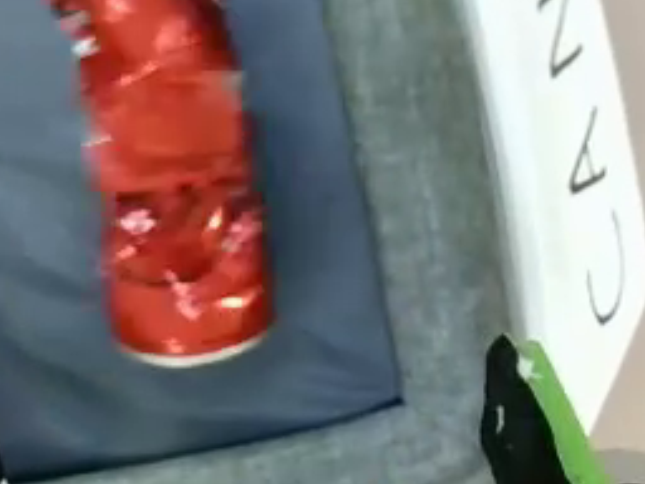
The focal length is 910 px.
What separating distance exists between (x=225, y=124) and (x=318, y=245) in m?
0.07

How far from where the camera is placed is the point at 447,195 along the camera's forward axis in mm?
274

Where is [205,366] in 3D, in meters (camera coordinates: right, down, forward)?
(-0.039, 0.043, 0.309)

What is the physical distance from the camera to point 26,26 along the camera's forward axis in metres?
0.26

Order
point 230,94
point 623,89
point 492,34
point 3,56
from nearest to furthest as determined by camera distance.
point 492,34
point 230,94
point 3,56
point 623,89

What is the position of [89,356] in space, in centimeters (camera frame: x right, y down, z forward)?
(-7.8, 4.0, 30.5)

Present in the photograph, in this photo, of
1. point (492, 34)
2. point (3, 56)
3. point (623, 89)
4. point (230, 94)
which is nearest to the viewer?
point (492, 34)

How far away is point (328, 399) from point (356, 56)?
0.396 feet

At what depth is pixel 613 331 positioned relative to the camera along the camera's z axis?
0.800 ft

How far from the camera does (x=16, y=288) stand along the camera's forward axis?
29.4cm

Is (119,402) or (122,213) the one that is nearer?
(122,213)

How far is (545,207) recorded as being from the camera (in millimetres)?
200

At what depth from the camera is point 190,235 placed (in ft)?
0.79

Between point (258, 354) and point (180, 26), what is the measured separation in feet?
0.42

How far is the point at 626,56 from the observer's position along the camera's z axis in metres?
0.28

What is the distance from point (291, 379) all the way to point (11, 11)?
0.15m

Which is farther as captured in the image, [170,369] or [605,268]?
[170,369]

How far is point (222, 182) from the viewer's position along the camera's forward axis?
240 millimetres

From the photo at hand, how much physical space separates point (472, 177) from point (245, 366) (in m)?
0.10

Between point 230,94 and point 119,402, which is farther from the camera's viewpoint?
point 119,402

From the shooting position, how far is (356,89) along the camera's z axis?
0.894ft

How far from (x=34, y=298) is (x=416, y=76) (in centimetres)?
14.4

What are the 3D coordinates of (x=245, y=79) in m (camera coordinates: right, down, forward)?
(-0.023, -0.049, 0.271)
